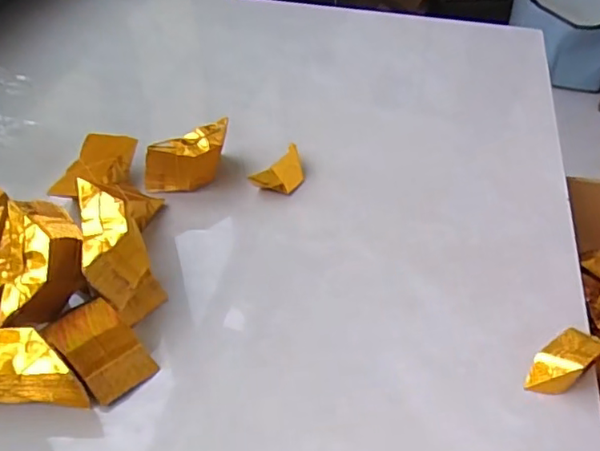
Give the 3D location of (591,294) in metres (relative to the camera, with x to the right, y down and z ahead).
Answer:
(0.327, 0.077, 0.627)

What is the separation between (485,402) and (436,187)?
227 millimetres

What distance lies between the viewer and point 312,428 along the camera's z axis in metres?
0.37

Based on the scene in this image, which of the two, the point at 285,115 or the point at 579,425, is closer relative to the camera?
the point at 579,425

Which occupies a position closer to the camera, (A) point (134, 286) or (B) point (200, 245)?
(A) point (134, 286)

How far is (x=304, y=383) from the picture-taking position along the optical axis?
1.267 ft

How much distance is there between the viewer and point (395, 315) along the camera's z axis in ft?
1.42

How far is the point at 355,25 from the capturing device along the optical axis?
0.82 m

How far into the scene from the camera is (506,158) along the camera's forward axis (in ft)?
1.92

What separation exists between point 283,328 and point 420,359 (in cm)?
10.2

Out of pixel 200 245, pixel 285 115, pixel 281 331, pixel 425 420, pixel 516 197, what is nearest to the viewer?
pixel 425 420

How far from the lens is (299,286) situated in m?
0.45

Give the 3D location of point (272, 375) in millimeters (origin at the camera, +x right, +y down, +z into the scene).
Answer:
(-19, 105, 390)

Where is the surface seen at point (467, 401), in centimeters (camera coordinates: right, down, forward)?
(11.5, 12.1, 38.6)

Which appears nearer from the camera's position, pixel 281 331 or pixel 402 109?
pixel 281 331

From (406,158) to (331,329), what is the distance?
0.775ft

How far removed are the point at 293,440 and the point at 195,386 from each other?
3.11 inches

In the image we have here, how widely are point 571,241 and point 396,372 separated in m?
0.22

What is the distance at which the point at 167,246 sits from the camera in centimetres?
48.4

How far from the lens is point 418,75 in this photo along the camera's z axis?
717 mm

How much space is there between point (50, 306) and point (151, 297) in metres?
0.07

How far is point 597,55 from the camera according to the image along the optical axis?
156.7 centimetres

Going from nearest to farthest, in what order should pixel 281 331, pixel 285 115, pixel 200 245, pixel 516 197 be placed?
pixel 281 331 < pixel 200 245 < pixel 516 197 < pixel 285 115
